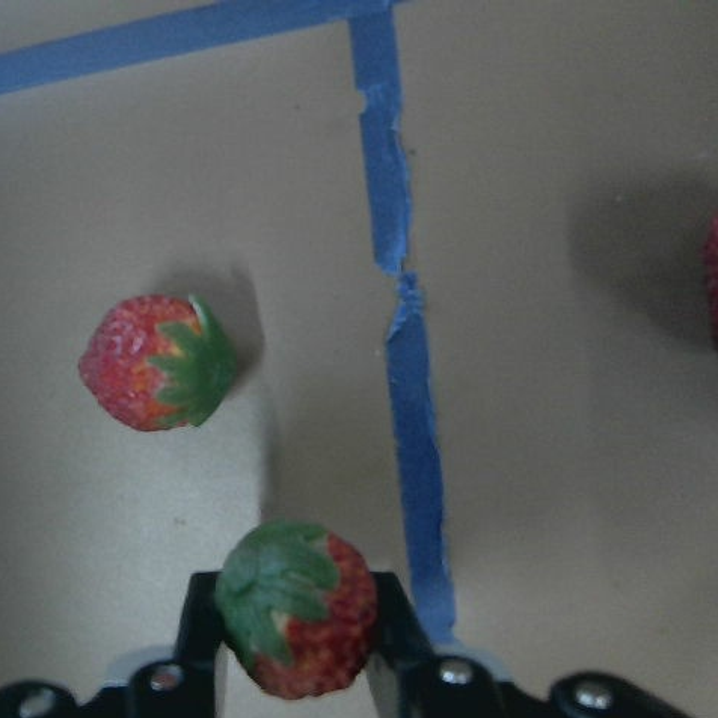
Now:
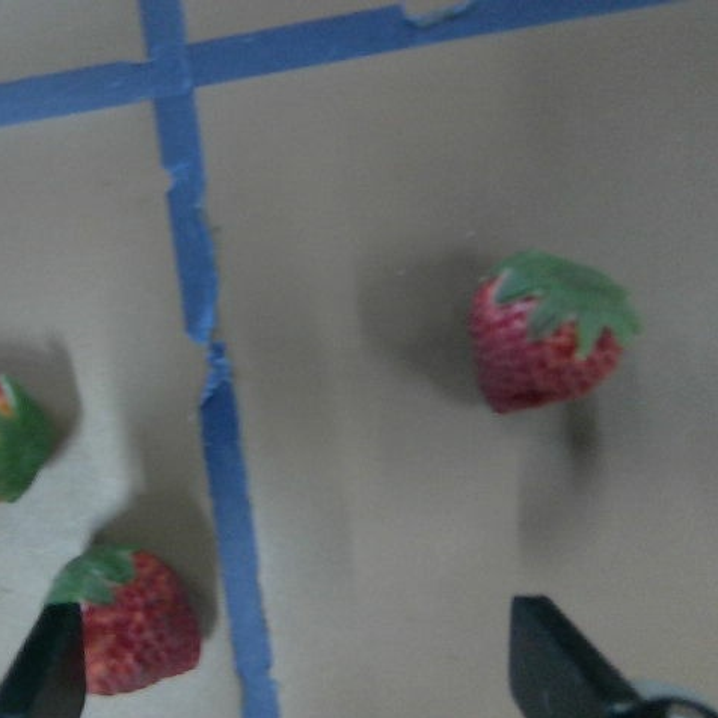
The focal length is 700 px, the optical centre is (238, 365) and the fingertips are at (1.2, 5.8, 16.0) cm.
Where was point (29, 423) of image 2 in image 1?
[218, 344]
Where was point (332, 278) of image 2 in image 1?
[540, 205]
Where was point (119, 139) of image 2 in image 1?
[312, 60]
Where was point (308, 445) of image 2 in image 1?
[505, 388]
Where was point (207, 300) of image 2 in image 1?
[399, 228]
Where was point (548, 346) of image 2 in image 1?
out of view
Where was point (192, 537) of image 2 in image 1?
[372, 482]
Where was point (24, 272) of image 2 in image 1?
[211, 197]
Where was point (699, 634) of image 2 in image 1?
out of view
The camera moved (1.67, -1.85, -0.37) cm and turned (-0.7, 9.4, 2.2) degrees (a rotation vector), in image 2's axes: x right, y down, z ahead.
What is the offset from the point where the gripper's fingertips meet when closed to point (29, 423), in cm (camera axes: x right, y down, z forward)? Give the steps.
In image 1: (218, 344)
Lens distortion: small
With the camera's turn undone = (218, 344) rotated by (0.7, -9.4, -2.2) degrees = (100, 338)
Disparity in y = 338 − 423 = -85 px
Pixels from centre = 338 − 365 = -27 px
Depth = (focal length × move down − pixels from centre × move ahead) / disparity = (700 × (-1.85) − (-27) × (-0.37)) / (-85) = (-1295 − 9.99) / (-85) = -1304.99 / (-85) = 15.4 cm
Right of the camera = (x − centre x) × depth / focal length = (29 − 238) × 15.4 / 700 = -4.6 cm
Down from the camera = (y − centre y) × depth / focal length = (423 − 365) × 15.4 / 700 = 1.3 cm
Offset = (right, down, depth) − fingertips = (-4.6, 1.3, 15.4) − (1.2, 5.8, 16.0) = (-5.8, -4.5, -0.6) cm
Between the fingers? no
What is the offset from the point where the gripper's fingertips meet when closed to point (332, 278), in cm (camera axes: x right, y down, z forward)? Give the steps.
In image 1: (540, 205)
Lens distortion: small
With the camera's turn undone = (540, 205) rotated by (0.7, -9.4, -2.2) degrees = (406, 196)
Disparity in y = 196 − 278 = -82 px
Pixels from centre = 196 − 365 = -169 px
Depth = (focal length × move down − pixels from centre × move ahead) / disparity = (700 × (-1.85) − (-169) × (-0.37)) / (-82) = (-1295 − 62.53) / (-82) = -1357.53 / (-82) = 16.6 cm
Right of the camera = (x − centre x) × depth / focal length = (332 − 238) × 16.6 / 700 = 2.2 cm
Down from the camera = (y − centre y) × depth / focal length = (278 − 365) × 16.6 / 700 = -2.1 cm
Offset = (right, down, depth) − fingertips = (2.2, -2.1, 16.6) − (1.2, 5.8, 16.0) = (1.0, -7.9, 0.6) cm
Between the fingers? no
